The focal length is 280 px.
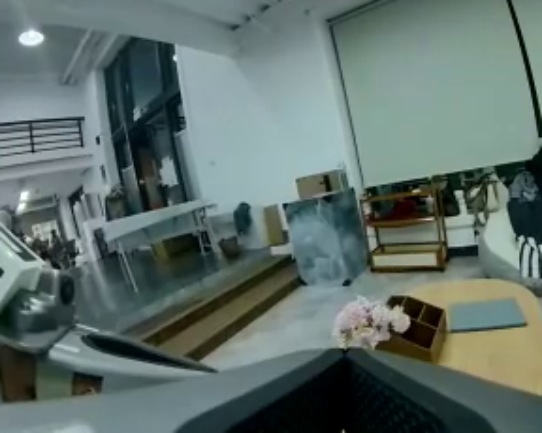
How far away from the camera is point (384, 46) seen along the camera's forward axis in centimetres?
224.3

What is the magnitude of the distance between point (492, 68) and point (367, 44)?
117.1 cm

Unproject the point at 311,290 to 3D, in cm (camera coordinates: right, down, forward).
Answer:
(33.2, 64.2, 239.8)

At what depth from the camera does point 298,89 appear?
9.110 feet

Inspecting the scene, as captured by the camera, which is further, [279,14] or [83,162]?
[83,162]

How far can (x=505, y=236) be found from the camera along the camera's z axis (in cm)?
150.1

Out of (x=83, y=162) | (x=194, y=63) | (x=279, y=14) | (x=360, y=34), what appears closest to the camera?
(x=360, y=34)

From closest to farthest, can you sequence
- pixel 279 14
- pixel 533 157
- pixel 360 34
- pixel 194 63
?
pixel 533 157, pixel 360 34, pixel 279 14, pixel 194 63

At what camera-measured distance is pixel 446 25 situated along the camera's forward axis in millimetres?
1837

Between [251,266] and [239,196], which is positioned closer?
[251,266]

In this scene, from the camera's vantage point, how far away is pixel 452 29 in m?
1.815

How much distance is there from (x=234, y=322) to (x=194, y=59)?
341.6 cm

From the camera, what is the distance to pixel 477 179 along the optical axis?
199.5 centimetres

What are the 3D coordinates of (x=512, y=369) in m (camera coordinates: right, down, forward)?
(0.506, 0.350, 0.432)

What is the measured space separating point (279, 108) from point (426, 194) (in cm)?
176.9

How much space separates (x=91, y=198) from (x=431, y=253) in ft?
23.784

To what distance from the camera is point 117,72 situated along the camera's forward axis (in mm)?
5707

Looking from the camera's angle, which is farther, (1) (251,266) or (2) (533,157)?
(1) (251,266)

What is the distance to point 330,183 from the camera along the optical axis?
104.10 inches

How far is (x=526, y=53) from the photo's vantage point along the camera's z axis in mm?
1476

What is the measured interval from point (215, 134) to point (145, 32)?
1.520m

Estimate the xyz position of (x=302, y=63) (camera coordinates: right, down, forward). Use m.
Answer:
(0.259, -1.555, 2.682)

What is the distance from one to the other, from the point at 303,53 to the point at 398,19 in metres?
0.980
